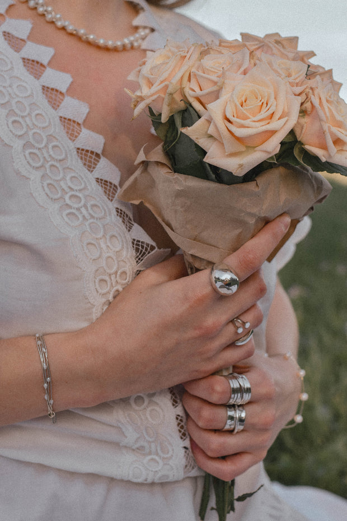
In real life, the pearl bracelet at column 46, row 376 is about 65 millimeters long.
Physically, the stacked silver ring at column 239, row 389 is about 25 millimeters in length.
